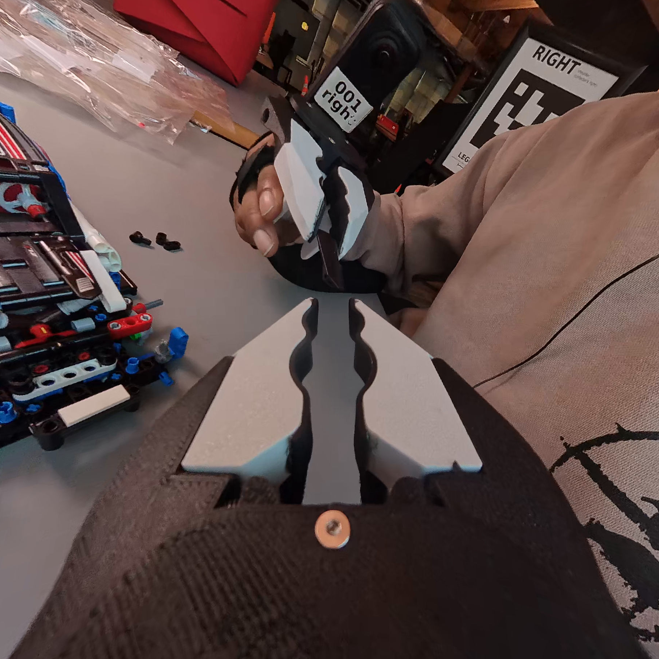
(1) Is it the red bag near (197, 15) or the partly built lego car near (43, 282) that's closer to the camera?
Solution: The partly built lego car
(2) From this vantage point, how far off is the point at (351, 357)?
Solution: 28.5cm
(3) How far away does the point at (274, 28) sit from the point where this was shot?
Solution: 415.0cm
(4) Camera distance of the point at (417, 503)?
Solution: 5.7cm
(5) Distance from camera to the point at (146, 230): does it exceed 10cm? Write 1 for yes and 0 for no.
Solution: 1
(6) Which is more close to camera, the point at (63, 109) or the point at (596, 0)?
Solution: The point at (63, 109)
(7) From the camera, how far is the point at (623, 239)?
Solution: 19.1cm
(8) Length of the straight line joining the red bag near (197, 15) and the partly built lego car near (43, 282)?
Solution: 90.3cm
